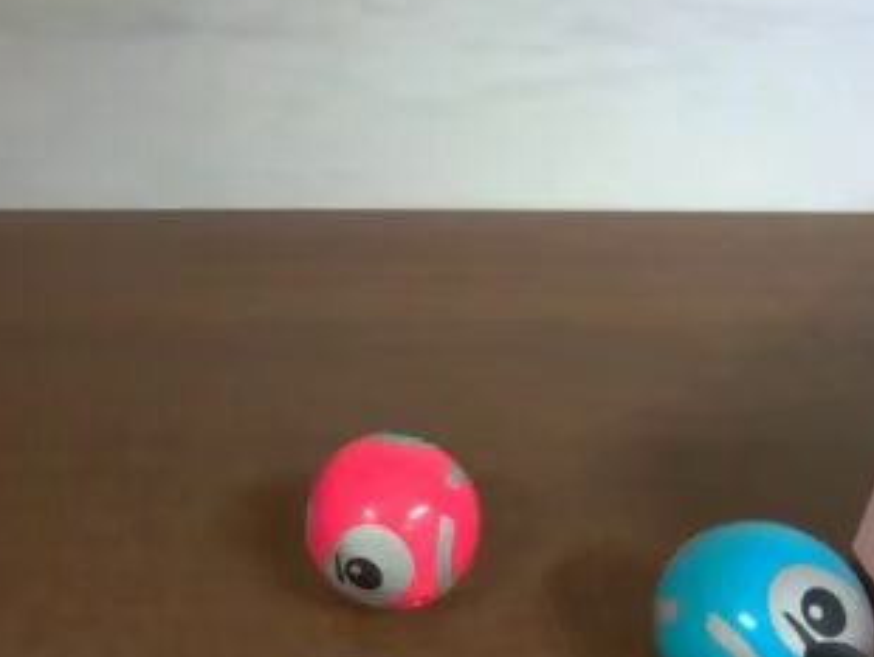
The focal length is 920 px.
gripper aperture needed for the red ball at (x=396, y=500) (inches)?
I'd put it at 2.2in.
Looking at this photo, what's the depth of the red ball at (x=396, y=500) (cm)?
It's about 29.1cm away.
